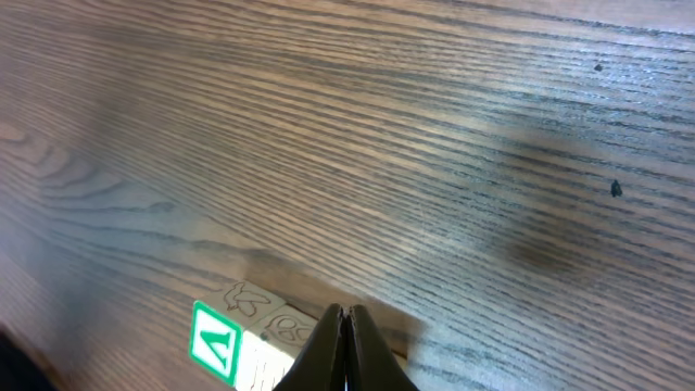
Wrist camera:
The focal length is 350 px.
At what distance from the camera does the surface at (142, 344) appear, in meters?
0.231 m
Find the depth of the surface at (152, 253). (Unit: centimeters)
21.7 cm
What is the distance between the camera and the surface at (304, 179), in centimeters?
15.8 cm
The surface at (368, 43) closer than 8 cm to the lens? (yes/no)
no
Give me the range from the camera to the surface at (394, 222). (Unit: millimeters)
139 mm
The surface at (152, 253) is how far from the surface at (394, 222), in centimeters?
16.1 cm
